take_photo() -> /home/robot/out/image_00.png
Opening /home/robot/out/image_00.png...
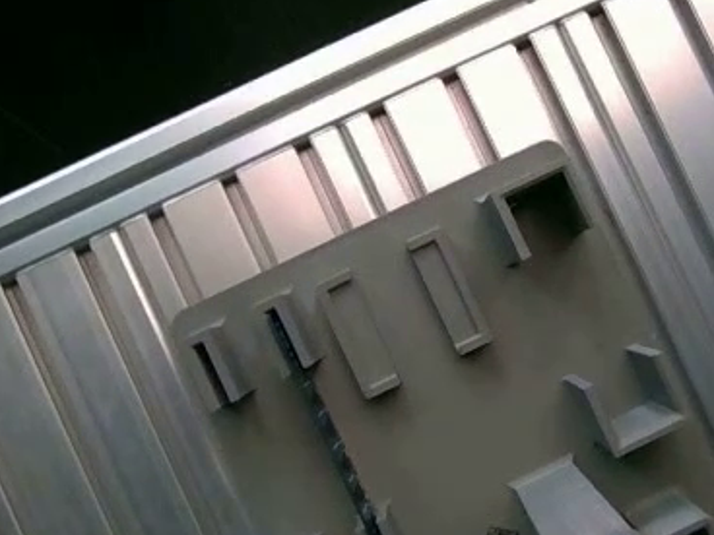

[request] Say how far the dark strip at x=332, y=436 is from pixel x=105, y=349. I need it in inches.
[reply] 4.7
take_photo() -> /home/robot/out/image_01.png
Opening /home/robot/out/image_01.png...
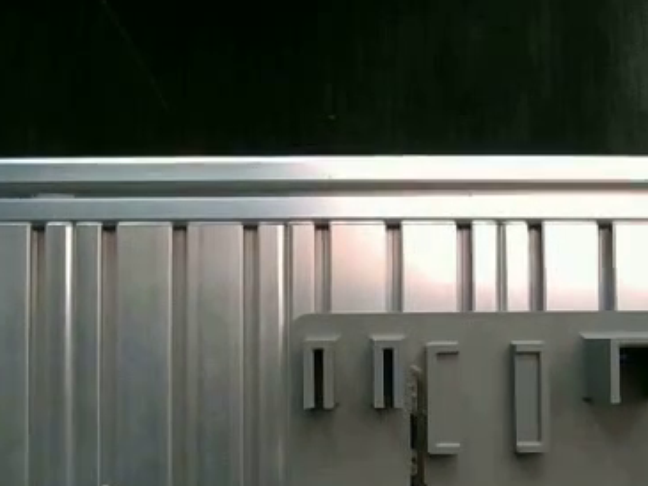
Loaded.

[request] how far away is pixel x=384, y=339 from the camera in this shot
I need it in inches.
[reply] 14.2
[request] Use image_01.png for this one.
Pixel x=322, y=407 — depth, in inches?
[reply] 14.3
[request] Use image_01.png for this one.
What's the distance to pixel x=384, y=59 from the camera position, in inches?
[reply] 49.4
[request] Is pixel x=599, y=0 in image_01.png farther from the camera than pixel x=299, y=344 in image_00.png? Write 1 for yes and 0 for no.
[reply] 1
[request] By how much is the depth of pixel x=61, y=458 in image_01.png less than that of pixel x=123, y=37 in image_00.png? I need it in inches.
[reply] 34.6
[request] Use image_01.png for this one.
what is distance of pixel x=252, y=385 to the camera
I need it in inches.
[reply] 15.2
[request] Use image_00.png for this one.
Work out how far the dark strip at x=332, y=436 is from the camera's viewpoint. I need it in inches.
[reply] 14.3
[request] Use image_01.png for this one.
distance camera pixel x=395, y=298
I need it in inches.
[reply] 15.4
